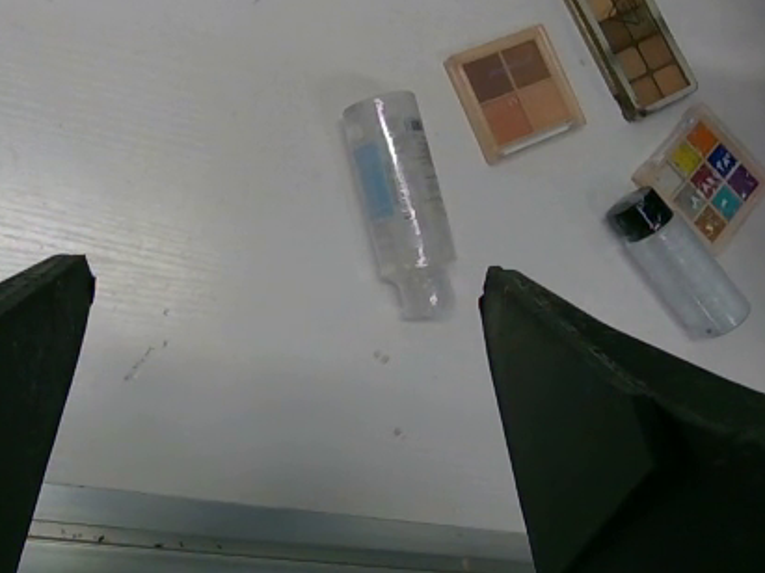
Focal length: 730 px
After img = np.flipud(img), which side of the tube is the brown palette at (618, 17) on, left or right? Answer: right
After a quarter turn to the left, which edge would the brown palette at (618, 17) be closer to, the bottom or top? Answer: top
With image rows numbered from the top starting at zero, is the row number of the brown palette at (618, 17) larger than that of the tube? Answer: no
